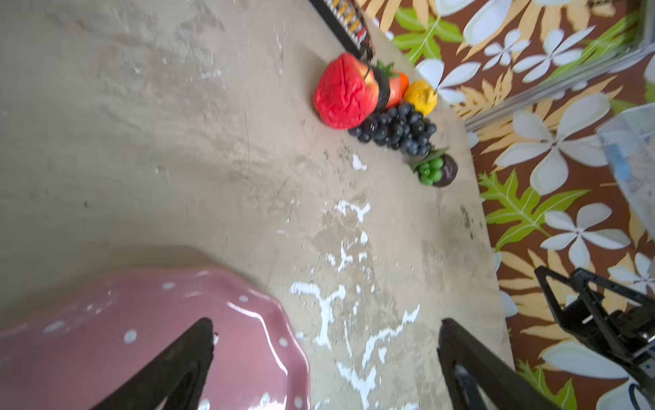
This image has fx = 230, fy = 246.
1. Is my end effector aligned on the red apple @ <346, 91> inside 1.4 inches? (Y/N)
N
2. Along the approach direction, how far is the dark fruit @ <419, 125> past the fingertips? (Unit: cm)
31.1 centimetres
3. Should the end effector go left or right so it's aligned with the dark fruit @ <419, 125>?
right
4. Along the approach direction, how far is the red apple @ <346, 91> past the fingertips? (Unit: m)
0.210 metres
